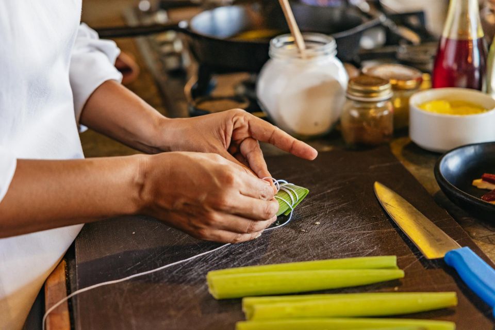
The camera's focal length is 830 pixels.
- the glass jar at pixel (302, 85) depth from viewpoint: 1056 mm.
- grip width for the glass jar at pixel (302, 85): 115 mm.
